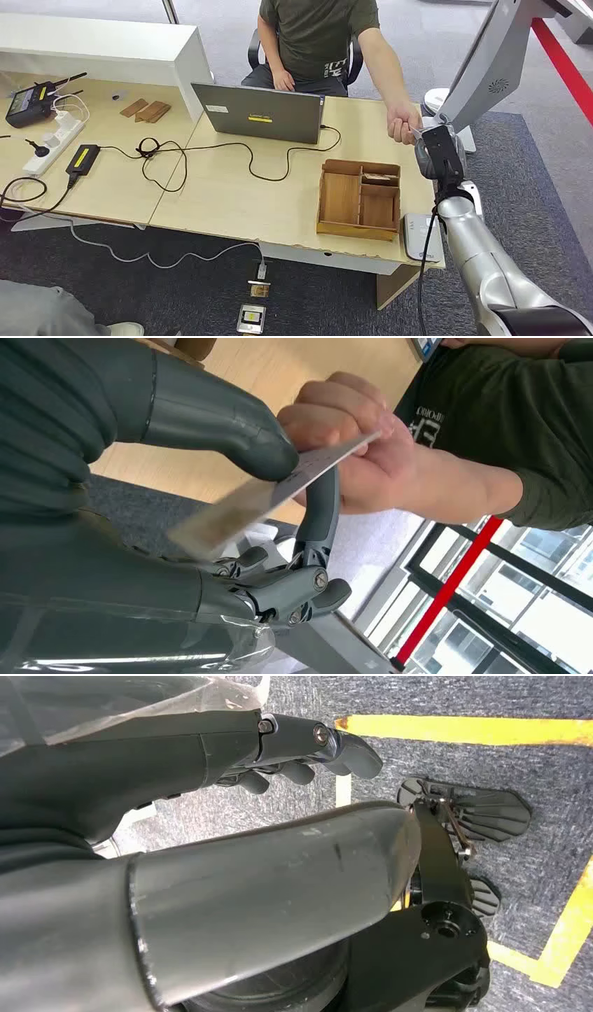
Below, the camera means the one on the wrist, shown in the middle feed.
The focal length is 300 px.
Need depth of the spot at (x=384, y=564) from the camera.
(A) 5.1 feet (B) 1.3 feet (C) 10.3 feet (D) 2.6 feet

C

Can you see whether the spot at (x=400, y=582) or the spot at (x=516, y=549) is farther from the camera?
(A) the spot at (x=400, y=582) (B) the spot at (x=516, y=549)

A

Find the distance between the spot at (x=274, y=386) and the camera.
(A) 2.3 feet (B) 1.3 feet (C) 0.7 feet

B

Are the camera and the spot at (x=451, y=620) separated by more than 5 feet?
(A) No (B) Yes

B

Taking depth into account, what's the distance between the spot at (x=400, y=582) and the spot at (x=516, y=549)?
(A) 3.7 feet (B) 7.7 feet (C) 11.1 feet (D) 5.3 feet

A

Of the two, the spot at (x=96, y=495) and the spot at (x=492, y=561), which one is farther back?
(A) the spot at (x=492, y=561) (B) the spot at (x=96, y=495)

A

